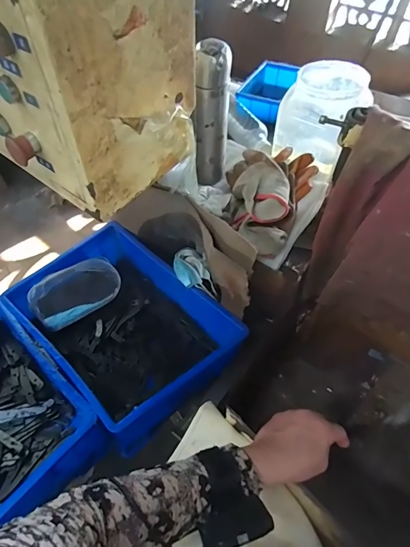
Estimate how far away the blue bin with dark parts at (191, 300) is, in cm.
77.9
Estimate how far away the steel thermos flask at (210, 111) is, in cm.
64.5
